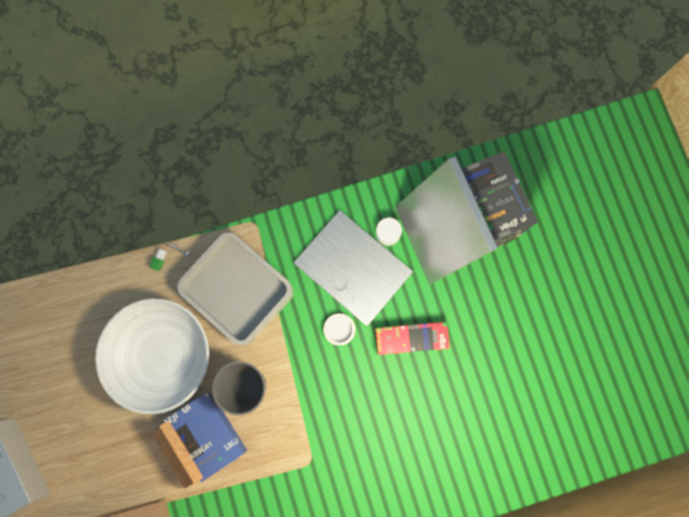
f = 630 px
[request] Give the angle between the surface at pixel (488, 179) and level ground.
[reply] Roughly 0 degrees
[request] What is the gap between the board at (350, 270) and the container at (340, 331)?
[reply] Roughly 0.4 in
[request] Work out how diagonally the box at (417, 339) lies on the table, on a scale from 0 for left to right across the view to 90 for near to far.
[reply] Roughly 5 degrees
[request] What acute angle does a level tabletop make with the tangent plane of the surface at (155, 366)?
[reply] Roughly 0 degrees
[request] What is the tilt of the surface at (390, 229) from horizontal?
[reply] Roughly 0 degrees
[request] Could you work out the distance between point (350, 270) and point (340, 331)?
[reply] Roughly 3.9 in
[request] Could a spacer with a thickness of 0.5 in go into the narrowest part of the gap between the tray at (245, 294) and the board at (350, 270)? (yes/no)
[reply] Yes
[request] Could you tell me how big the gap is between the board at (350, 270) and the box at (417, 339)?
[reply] Roughly 0.6 in
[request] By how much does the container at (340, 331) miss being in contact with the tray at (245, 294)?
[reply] Roughly 2.8 in
